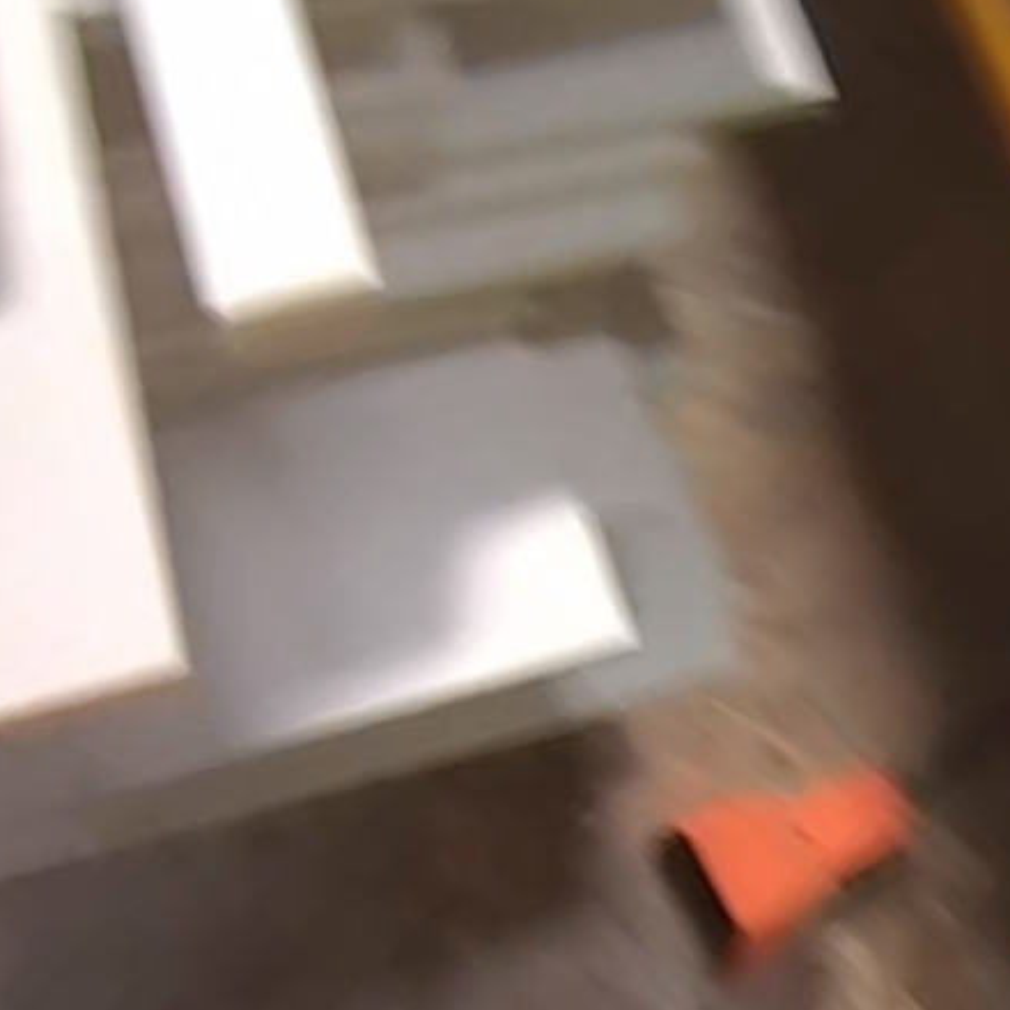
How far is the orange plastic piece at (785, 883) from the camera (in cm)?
142.4
